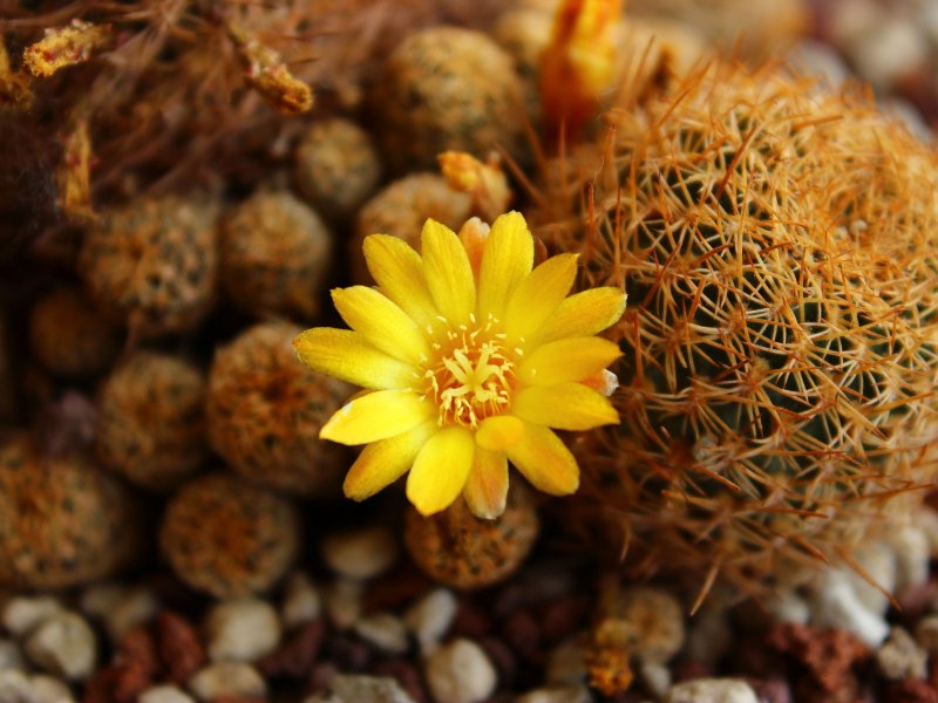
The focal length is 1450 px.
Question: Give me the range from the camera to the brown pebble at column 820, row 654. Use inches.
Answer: I'd say 5.9 in.

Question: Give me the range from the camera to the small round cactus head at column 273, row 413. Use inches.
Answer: I'd say 5.8 in.

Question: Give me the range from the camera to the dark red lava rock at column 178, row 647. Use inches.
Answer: I'd say 6.0 in.

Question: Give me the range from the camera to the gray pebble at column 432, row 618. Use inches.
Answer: I'd say 6.1 in.

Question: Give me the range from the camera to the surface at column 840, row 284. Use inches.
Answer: I'd say 5.4 in.

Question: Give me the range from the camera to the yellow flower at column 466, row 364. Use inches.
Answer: I'd say 5.2 in.

